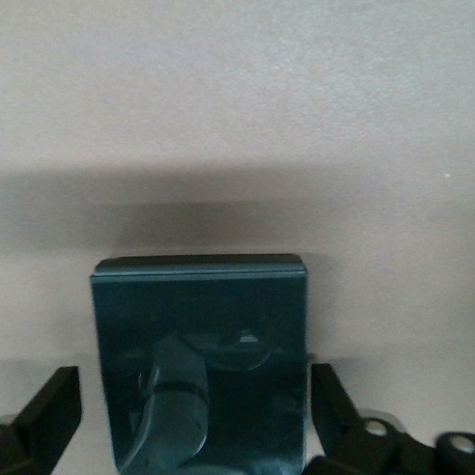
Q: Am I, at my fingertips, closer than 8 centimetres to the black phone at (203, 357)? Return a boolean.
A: True
